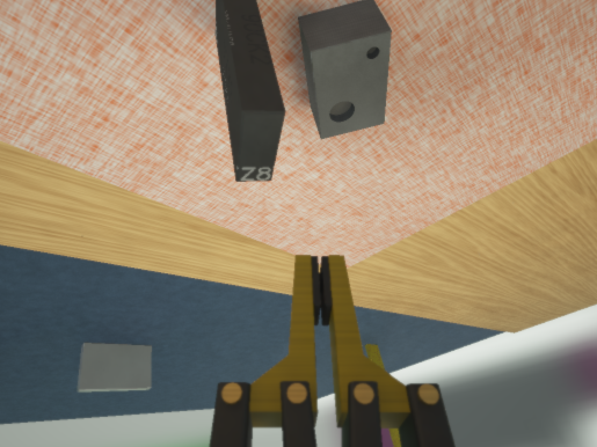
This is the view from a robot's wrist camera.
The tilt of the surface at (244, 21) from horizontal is 90°.
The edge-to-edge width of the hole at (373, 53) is 0.007 m.
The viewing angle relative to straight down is 58°.
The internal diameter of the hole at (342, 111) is 0.015 m.
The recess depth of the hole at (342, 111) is 0.006 m.
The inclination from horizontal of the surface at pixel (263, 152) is 0°.
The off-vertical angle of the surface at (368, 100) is 90°.
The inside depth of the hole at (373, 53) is 0.005 m.
